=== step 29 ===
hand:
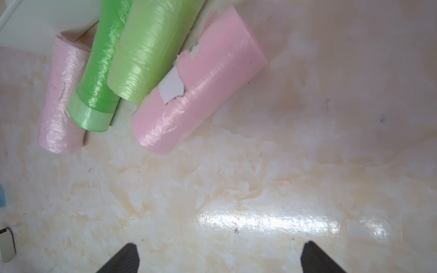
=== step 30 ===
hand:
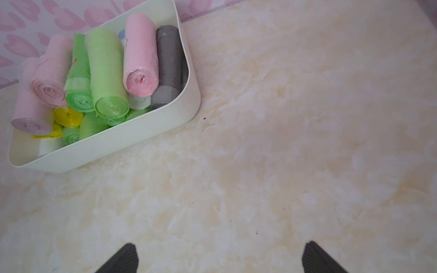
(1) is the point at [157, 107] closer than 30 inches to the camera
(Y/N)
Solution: Y
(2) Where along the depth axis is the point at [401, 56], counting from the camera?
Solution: 11.8 inches
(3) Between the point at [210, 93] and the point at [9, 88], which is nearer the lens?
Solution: the point at [210, 93]
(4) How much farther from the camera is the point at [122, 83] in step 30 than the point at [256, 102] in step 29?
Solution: 3.9 inches
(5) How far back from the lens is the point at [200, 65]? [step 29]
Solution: 5.7 inches
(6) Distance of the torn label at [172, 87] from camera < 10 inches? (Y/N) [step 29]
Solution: Y
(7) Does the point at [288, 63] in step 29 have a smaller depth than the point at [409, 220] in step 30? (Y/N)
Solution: Y
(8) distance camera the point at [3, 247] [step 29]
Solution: 15.4 inches
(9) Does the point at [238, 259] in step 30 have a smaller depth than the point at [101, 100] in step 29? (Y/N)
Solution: N
